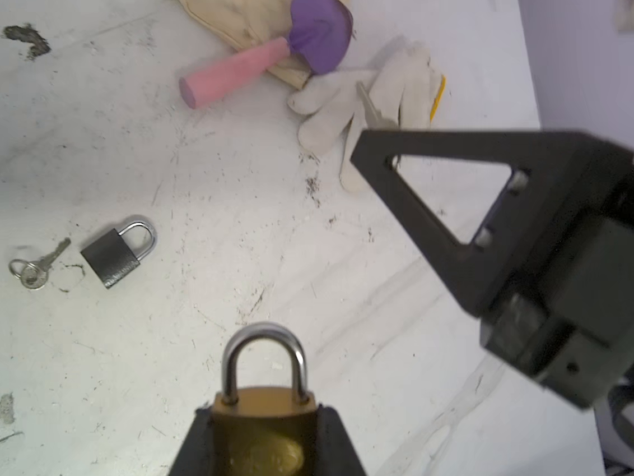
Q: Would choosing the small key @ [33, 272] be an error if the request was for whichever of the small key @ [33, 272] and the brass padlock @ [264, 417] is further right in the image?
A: yes
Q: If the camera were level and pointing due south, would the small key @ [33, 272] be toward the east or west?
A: east
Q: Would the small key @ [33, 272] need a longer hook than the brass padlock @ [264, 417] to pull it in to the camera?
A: yes
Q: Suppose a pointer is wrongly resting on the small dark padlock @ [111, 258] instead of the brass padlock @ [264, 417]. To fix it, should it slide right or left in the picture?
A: right
